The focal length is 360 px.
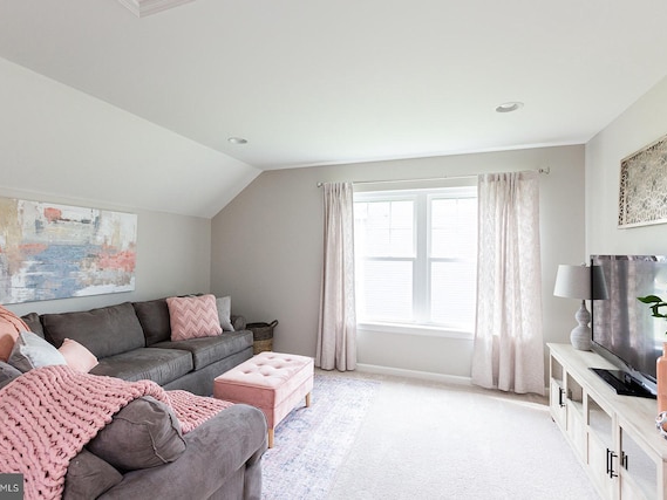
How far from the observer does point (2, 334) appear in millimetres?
2091

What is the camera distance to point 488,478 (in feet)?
7.41

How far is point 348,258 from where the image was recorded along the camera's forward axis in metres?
4.16

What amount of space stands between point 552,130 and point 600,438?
2.39 metres

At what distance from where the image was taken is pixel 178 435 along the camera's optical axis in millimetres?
1300

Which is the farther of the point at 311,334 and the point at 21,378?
the point at 311,334

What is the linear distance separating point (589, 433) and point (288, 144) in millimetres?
3223

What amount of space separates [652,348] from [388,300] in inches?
98.3

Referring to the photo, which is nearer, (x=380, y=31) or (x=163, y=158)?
(x=380, y=31)

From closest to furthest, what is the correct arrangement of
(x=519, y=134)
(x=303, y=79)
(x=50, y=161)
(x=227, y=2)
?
1. (x=227, y=2)
2. (x=303, y=79)
3. (x=50, y=161)
4. (x=519, y=134)

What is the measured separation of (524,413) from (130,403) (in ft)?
10.5

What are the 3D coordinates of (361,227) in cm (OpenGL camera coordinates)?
(33, 27, -434)

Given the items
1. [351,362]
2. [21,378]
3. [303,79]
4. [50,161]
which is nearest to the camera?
[21,378]

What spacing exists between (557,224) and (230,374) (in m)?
3.34

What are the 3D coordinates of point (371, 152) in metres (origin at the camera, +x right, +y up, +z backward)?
(0.40, 1.05, -3.85)

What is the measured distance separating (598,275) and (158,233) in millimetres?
4340

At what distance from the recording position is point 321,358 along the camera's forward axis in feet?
13.8

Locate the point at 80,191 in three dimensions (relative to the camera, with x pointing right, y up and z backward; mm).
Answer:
(-2361, 546, -3198)

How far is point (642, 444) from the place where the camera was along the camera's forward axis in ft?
5.21

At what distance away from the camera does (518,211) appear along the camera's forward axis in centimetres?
360

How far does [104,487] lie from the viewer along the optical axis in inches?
42.4

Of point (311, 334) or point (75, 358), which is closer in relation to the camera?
point (75, 358)

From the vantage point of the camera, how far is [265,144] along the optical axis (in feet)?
11.5
